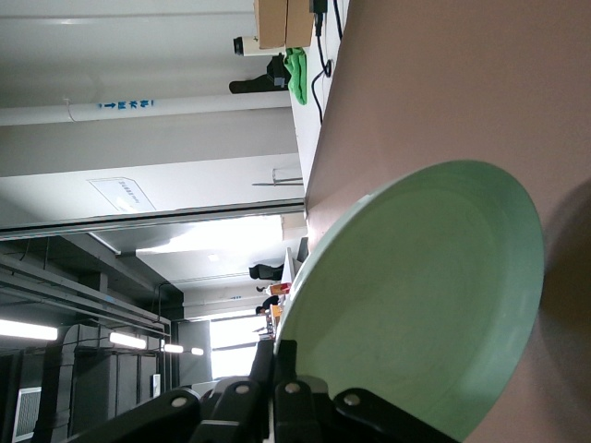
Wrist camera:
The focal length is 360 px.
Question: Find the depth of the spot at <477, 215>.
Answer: ~18.4 cm

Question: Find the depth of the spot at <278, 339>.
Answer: ~15.5 cm

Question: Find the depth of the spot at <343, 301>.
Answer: ~17.7 cm

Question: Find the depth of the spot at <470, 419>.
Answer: ~20.6 cm

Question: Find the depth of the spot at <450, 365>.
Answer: ~21.3 cm

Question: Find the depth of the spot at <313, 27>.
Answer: ~86.0 cm

